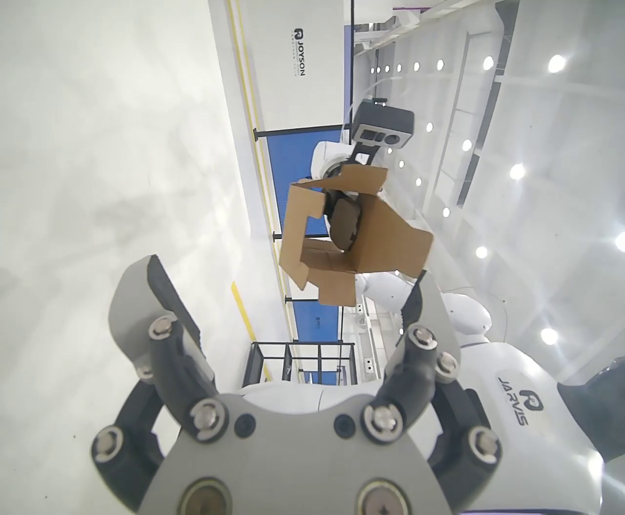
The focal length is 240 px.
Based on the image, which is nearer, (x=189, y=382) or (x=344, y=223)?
(x=189, y=382)

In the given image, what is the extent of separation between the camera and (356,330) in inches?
218.36

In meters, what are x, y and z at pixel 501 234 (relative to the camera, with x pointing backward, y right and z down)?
(-3.761, 3.405, -0.463)

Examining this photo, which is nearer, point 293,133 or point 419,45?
point 293,133

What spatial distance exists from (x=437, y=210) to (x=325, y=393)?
5.881 metres

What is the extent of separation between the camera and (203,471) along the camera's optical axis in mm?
47

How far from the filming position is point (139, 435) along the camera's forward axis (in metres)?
0.067

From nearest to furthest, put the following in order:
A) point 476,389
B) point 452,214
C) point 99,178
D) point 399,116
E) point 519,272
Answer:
point 99,178, point 399,116, point 476,389, point 519,272, point 452,214

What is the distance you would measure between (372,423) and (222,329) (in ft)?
6.411

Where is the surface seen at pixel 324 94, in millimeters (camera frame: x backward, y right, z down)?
(-2525, 286, -1851)

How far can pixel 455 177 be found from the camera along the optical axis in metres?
4.625

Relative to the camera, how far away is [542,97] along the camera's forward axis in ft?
9.775

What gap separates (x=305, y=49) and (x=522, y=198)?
3.771 meters

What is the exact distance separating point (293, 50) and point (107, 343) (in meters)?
3.067

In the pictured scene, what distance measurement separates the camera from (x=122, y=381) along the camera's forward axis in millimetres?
232

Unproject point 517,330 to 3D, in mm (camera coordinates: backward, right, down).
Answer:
(-3454, 3430, 1072)

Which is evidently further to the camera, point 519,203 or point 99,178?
point 519,203

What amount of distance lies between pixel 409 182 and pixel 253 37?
4962mm

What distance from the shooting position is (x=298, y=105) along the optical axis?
262.6cm

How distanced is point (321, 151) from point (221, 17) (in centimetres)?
251.8

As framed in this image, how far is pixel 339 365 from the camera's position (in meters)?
3.405

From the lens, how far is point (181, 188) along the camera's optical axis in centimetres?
34.8

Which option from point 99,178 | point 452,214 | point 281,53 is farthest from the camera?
point 452,214
